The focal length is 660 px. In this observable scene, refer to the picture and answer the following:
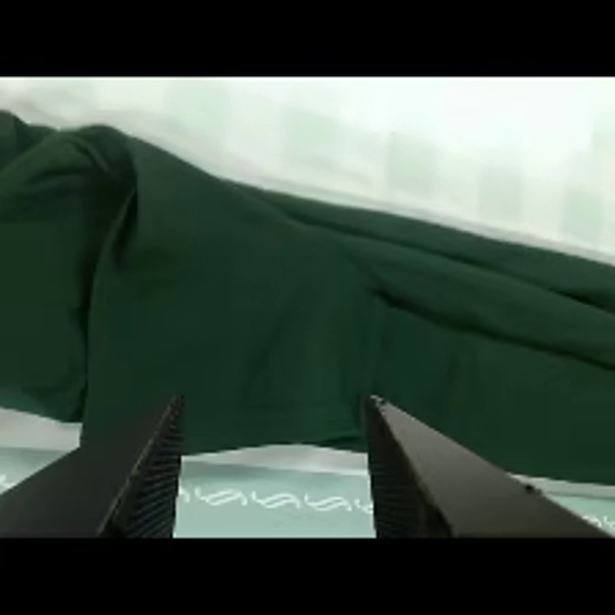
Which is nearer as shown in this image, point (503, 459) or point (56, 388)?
point (56, 388)

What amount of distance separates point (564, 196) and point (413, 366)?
19.3cm

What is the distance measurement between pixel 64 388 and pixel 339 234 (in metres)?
0.19

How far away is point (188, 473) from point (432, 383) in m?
0.17

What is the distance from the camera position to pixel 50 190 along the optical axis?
1.161 feet

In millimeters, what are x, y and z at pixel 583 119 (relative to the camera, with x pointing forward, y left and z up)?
(522, -235, 158)

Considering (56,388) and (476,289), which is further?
(476,289)

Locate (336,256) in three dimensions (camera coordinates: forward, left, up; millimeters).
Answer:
(416, -31, 39)

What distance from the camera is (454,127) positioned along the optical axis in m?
0.47

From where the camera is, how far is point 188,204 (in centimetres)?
37.7

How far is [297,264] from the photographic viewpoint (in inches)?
15.83

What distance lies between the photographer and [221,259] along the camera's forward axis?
38.2cm

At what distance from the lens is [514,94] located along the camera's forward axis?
49.9 cm

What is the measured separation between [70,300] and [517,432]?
309 mm

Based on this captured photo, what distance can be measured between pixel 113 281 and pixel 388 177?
0.20m

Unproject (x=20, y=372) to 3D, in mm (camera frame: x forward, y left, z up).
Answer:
(340, 137, -28)

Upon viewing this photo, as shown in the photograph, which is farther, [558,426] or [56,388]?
[558,426]

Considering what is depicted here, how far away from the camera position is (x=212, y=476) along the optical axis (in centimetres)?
38.2

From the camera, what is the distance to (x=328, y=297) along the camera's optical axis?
0.41 meters

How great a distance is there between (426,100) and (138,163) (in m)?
0.22

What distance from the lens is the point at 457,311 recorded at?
1.464 feet
